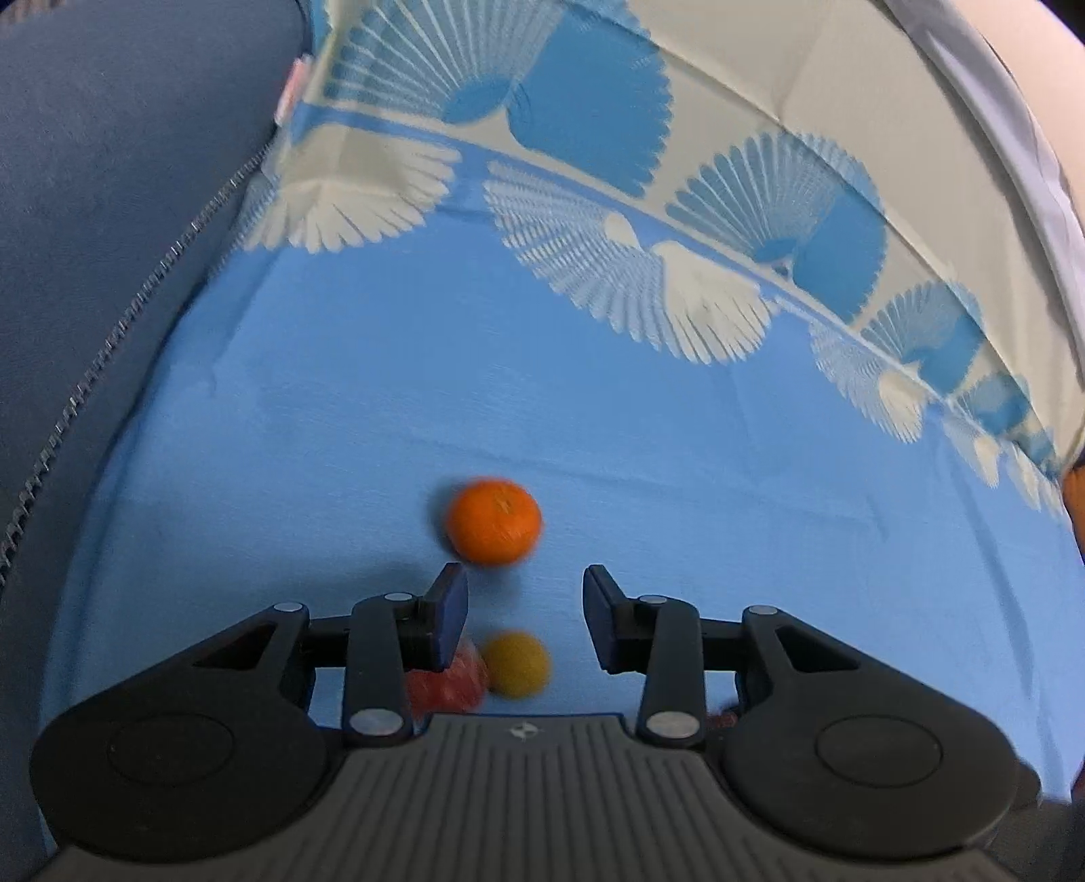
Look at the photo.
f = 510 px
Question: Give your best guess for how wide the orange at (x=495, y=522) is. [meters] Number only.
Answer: 0.038

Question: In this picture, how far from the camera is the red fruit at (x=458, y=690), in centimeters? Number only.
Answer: 15.0

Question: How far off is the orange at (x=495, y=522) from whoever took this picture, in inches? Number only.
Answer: 7.4

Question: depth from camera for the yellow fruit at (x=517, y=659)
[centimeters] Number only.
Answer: 16.8

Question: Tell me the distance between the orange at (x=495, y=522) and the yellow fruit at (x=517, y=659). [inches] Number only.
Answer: 2.1

